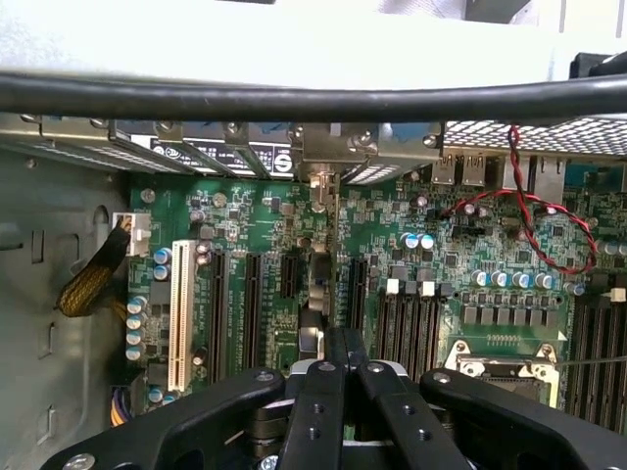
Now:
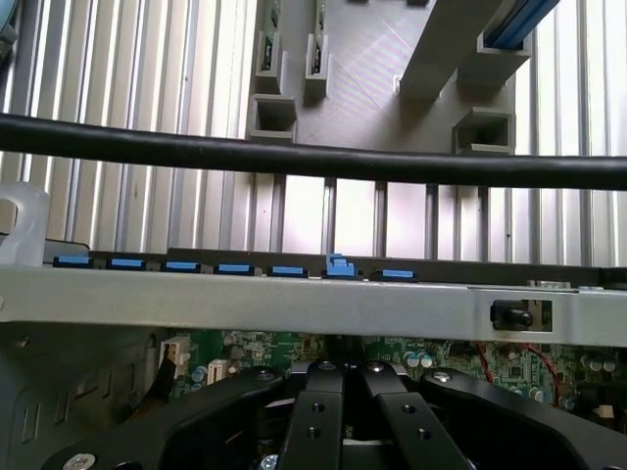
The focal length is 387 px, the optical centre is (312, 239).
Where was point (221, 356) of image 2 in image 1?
[189, 236]
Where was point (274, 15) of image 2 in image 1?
out of view
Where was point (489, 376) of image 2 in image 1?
[494, 261]
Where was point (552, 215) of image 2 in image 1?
hidden
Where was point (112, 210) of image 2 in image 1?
hidden
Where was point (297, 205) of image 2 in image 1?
hidden
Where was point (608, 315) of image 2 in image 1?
out of view
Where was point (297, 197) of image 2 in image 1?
hidden
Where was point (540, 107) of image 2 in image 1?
out of view
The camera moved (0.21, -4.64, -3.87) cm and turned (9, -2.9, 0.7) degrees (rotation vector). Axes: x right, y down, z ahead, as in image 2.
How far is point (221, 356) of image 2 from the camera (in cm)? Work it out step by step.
Match in image 1: (189, 236)
Lens distortion: small
Without the rotation = (189, 236) rotated by (-9, 2.9, -0.7) degrees = (209, 298)
Disparity in y = 298 - 356 = -58 px
Pixels from centre = 298 - 239 = 59 px
Depth = (focal length · move down - pixels from centre · move ahead) / disparity = (387 · (-4.64) - 59 · (-3.87)) / (-58) = (-1795.68 - (-228.33)) / (-58) = -1567.35 / (-58) = 27.0 cm
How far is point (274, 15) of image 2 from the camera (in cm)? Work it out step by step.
Match in image 1: out of view, so can't triangulate
Depth ≈ 29.4 cm
